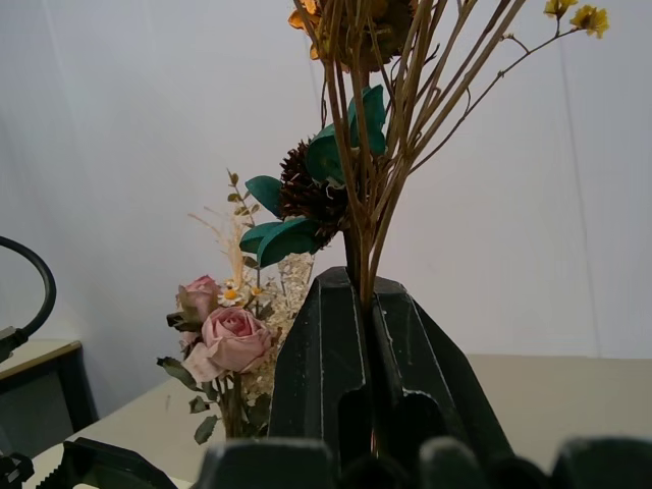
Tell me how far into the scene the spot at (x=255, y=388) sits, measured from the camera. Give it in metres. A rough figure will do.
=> 0.28 metres
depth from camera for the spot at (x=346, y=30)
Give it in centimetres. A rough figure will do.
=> 9 centimetres
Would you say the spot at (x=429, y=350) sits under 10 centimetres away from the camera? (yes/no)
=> Yes
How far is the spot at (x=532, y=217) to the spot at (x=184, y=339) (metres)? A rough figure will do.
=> 0.52 metres
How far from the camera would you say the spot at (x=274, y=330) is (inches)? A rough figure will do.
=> 11 inches
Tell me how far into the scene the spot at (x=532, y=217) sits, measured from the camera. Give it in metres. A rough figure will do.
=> 0.59 metres
